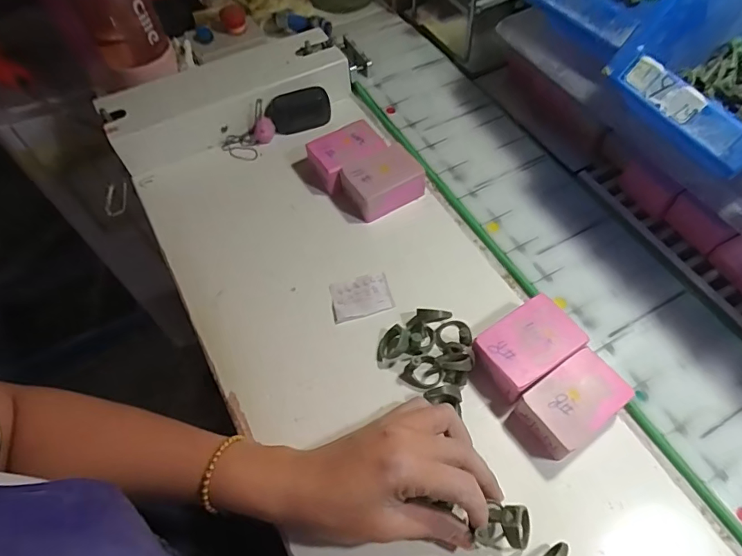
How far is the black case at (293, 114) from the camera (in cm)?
52.0
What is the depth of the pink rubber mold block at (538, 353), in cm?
37.1
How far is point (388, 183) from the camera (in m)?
0.44
